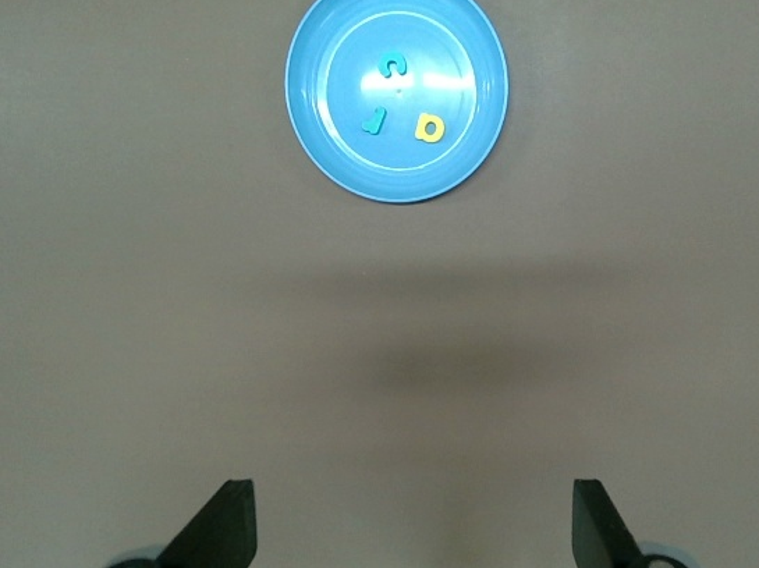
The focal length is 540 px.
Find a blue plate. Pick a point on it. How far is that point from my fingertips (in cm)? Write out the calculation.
Where the fingertips would meet: at (416, 491), depth ≈ 16.4 cm
Blue plate: at (397, 68), depth ≈ 48.9 cm
Ahead = object depth - fingertip depth = 48.9 - 16.4 = 32.5 cm
Right of the fingertips ≈ -3.7 cm
Down from the fingertips ≈ -26.1 cm
Distance = sqrt(ahead^2 + right^2 + down^2) = sqrt(32.5^2 + (-3.7)^2 + (-26.1)^2) = 41.8 cm
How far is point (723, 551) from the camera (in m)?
0.60
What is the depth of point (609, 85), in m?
0.49
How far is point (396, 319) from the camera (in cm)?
55.3
